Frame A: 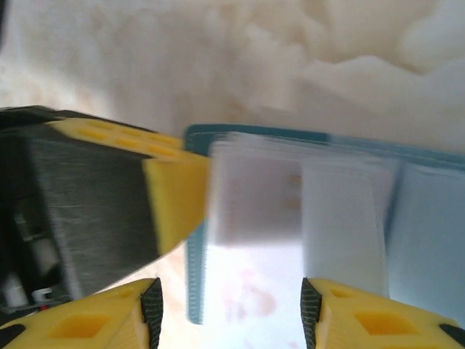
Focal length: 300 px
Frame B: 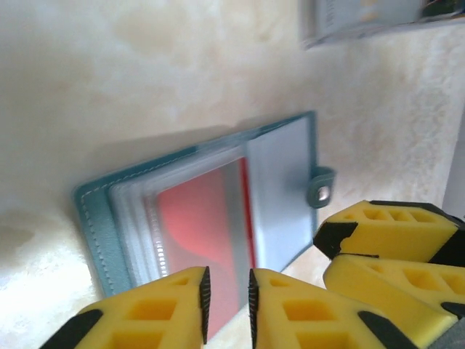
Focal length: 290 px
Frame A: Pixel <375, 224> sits 3.8 in from the camera.
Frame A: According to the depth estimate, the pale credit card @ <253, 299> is 4.4 in from the camera.
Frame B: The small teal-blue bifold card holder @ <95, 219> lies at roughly 4.2 in from the camera.
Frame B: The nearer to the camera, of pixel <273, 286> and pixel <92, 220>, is pixel <273, 286>.
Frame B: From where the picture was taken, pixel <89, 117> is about 4.1 in away.
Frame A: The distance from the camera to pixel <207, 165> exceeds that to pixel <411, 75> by 1.0 in.
